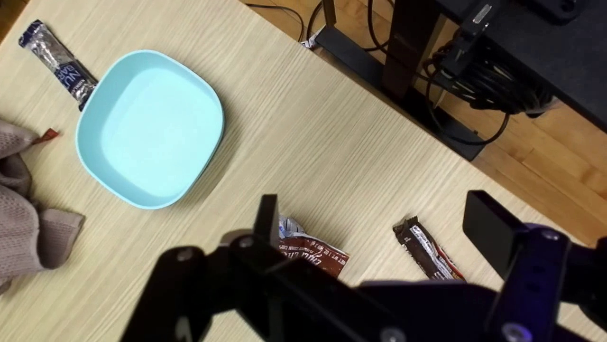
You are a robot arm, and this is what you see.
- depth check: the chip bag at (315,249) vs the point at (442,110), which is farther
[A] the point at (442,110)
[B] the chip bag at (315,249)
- [A]
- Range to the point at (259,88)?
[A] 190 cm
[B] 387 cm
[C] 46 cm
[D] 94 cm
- [C]
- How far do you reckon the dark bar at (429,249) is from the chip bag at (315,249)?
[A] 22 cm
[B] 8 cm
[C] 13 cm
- [C]
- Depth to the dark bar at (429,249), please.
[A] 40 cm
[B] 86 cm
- [A]
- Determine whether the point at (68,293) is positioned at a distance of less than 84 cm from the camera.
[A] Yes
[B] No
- [A]
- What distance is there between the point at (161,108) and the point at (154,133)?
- 4 cm
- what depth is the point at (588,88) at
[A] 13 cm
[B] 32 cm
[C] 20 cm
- [B]
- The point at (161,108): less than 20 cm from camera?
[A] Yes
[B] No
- [B]
